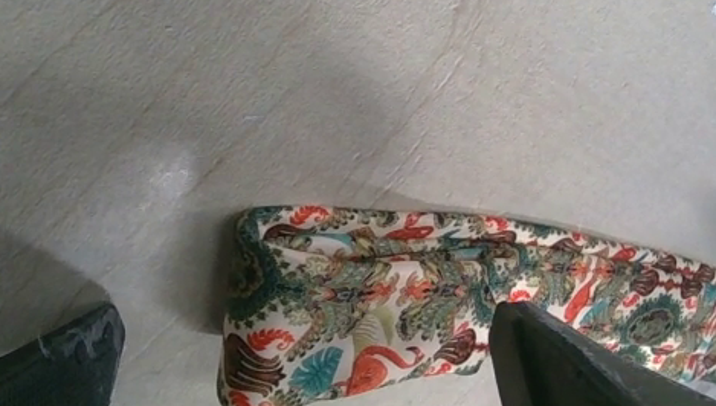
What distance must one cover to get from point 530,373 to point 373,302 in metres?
0.04

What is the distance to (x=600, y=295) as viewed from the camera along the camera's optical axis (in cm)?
24.1

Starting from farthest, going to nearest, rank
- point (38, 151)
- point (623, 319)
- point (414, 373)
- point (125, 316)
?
point (623, 319) → point (414, 373) → point (125, 316) → point (38, 151)

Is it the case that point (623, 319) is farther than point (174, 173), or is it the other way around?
point (623, 319)

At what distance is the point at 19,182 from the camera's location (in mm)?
124

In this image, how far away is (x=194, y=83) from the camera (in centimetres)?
13.3

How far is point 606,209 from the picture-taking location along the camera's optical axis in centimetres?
23.6

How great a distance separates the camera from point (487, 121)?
18.2 centimetres

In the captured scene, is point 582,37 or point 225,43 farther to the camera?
point 582,37

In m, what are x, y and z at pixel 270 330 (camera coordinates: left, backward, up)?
(0.018, -0.138, -0.027)

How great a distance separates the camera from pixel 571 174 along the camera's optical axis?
215 mm

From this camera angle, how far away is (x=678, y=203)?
10.29 inches

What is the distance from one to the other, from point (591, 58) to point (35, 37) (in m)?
0.15

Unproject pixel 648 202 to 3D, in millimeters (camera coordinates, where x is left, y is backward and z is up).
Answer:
(-110, -248, 0)

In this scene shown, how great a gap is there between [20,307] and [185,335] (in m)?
0.04

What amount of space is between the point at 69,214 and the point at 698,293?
25.7 centimetres

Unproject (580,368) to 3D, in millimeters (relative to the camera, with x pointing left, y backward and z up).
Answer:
(-37, -109, -28)

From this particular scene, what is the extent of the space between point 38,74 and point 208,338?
79 mm

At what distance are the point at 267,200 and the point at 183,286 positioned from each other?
2.9 centimetres

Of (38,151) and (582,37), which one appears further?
(582,37)

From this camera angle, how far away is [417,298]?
0.16 metres

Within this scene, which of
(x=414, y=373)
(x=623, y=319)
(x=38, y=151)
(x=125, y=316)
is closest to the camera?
(x=38, y=151)

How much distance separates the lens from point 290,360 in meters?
0.14
